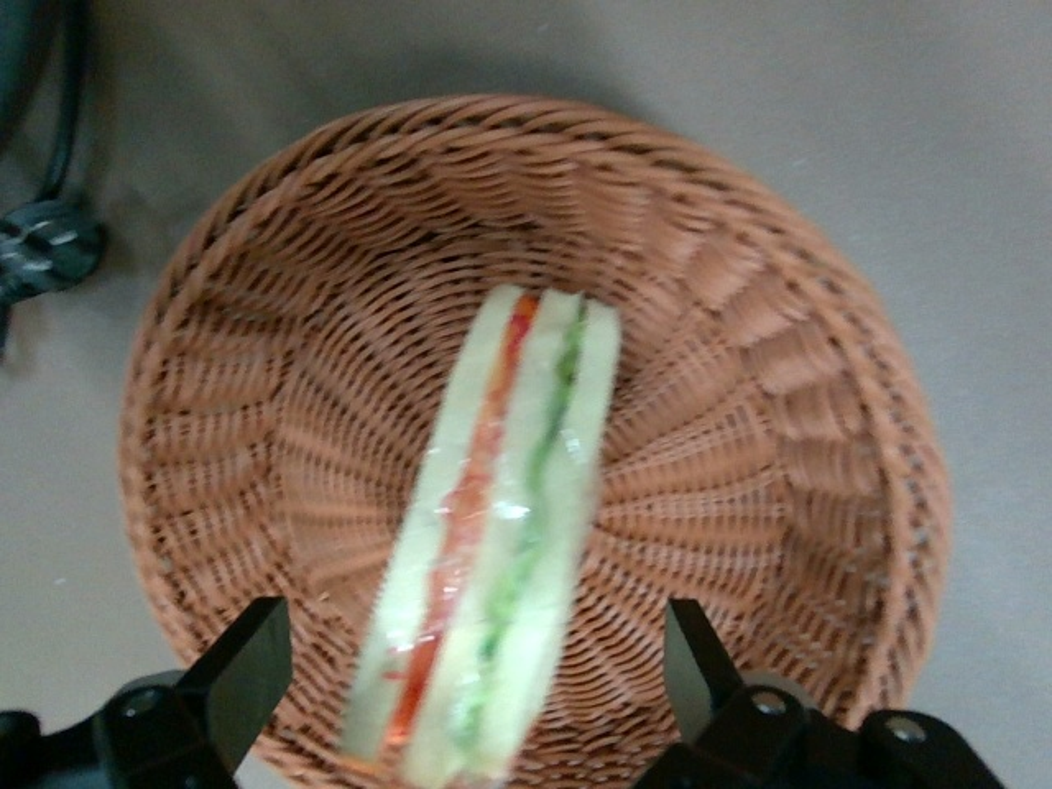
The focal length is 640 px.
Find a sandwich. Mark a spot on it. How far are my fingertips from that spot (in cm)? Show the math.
Where the fingertips would meet: at (483, 607), depth ≈ 16.3 cm
Sandwich: at (492, 536), depth ≈ 17.3 cm
Ahead = object depth - fingertip depth = 17.3 - 16.3 = 1.0 cm
Right of the fingertips ≈ 0.2 cm
Down from the fingertips ≈ -1.6 cm
Straight-line distance = sqrt(ahead^2 + right^2 + down^2) = sqrt(1.0^2 + 0.2^2 + (-1.6)^2) = 1.9 cm
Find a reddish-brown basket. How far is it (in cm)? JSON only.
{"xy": [822, 428], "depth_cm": 20.8}
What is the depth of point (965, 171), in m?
0.212
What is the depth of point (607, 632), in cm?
26.7
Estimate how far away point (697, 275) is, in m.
0.214
